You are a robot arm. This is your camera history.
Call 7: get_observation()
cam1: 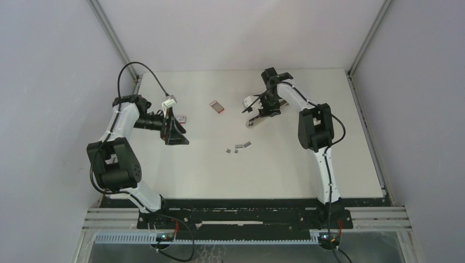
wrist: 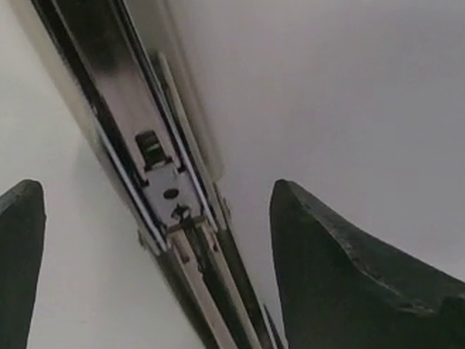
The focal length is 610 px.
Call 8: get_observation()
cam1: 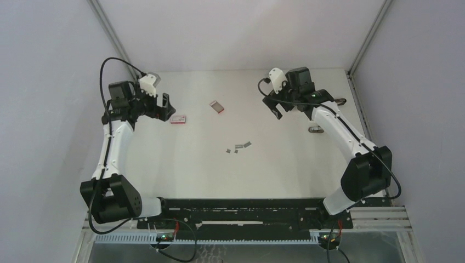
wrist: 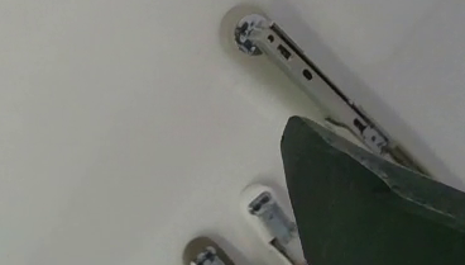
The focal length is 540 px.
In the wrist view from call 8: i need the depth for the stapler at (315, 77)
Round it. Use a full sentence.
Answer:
The stapler at (315, 77) lies at roughly 0.38 m from the camera.
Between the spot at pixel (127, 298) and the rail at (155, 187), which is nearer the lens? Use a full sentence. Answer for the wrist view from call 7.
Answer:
Comparing the rail at (155, 187) and the spot at pixel (127, 298), the smaller distance from the camera belongs to the rail at (155, 187).
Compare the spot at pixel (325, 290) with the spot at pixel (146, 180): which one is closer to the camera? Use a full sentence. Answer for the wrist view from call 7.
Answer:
Checking the spot at pixel (325, 290) against the spot at pixel (146, 180), the one with less depth is the spot at pixel (325, 290).
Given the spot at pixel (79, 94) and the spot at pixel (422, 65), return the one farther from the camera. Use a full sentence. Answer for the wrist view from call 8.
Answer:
Of the spot at pixel (79, 94) and the spot at pixel (422, 65), the camera is farther from the spot at pixel (422, 65).
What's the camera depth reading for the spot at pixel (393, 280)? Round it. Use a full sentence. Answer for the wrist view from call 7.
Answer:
The spot at pixel (393, 280) sits 0.09 m from the camera.
